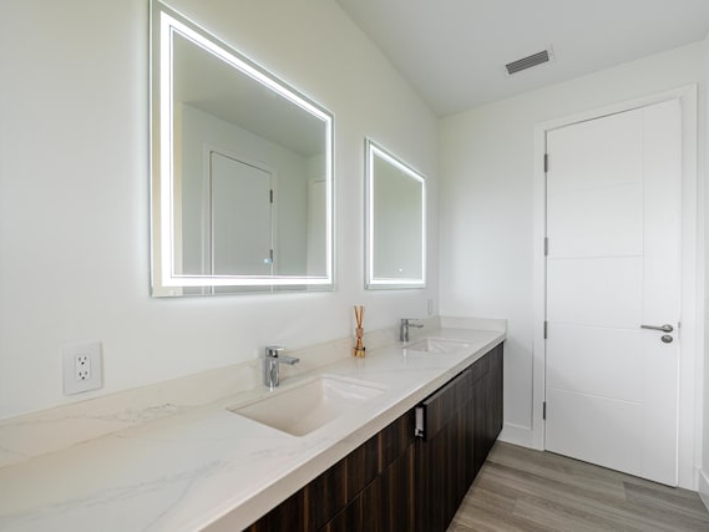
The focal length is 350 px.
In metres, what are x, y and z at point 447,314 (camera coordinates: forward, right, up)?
(2.93, 0.78, -0.41)

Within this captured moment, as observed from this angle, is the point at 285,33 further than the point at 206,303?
Yes

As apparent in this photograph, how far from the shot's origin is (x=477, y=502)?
193cm

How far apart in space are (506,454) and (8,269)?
2851 millimetres

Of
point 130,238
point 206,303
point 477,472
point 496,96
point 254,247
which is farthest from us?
point 496,96

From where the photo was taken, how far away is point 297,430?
4.11 ft

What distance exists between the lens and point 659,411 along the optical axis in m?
2.16

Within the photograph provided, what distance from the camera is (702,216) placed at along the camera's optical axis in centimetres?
204

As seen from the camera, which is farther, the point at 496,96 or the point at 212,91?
the point at 496,96

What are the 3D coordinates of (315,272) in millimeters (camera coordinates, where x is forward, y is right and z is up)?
(1616, -183, -29)

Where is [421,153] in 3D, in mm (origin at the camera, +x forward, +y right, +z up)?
(2715, 521, 876)

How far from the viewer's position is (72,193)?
82cm

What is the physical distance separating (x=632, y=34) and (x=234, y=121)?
232 cm

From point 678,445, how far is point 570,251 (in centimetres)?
129

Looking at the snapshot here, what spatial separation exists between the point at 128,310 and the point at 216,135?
2.14 feet

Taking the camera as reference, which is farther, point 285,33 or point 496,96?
point 496,96

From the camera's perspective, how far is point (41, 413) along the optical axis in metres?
0.75

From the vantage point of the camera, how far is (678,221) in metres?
2.13

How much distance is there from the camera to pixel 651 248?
2.20 metres

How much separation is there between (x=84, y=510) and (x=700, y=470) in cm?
292

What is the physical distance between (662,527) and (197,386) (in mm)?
2325

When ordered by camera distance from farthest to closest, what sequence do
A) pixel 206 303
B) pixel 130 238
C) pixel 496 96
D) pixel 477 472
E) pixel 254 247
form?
1. pixel 496 96
2. pixel 477 472
3. pixel 254 247
4. pixel 206 303
5. pixel 130 238

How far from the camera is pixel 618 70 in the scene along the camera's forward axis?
2.33 m
